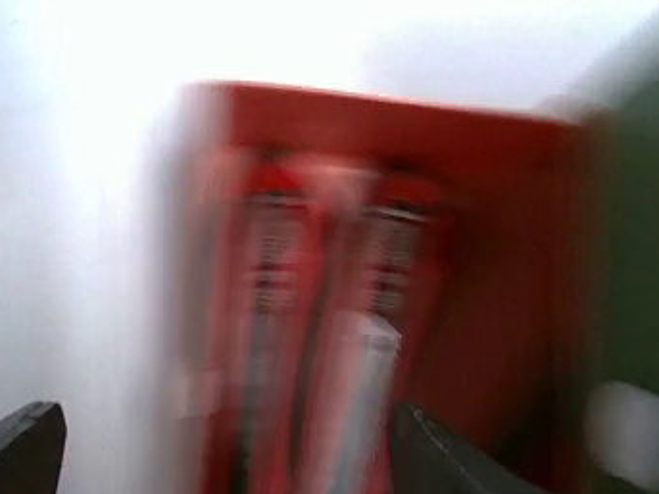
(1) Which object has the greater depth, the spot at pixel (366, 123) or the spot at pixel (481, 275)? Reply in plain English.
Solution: the spot at pixel (481, 275)
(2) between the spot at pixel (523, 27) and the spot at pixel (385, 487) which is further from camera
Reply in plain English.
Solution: It's the spot at pixel (523, 27).
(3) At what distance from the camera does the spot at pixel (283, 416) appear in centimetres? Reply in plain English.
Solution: 24.8 cm, roughly.
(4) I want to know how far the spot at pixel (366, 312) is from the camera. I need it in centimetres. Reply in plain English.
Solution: Estimated at 26.0 cm.
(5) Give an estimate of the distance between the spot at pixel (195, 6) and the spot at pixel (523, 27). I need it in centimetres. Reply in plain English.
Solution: Just about 12.8 cm.
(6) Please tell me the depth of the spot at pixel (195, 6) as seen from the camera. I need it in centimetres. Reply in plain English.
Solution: Looks like 29.2 cm.
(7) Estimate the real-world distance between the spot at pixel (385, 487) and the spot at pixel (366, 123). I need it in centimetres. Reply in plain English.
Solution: About 12.3 cm apart.
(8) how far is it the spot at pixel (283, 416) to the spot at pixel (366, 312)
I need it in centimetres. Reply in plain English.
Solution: Close to 4.5 cm.
